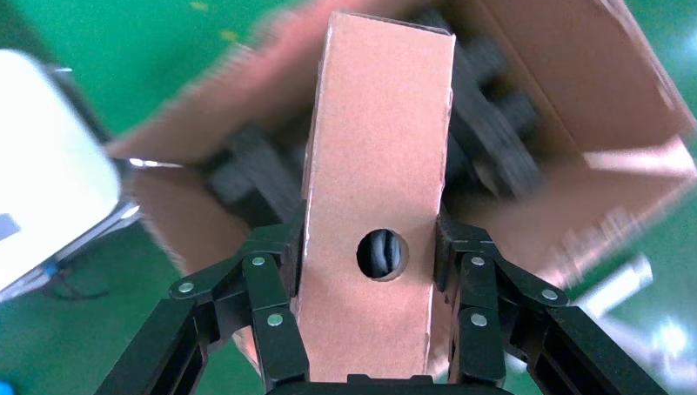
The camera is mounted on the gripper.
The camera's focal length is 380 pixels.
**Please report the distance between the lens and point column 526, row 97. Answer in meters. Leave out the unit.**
0.43

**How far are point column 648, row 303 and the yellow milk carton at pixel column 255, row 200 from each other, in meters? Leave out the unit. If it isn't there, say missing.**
missing

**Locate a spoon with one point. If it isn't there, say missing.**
missing

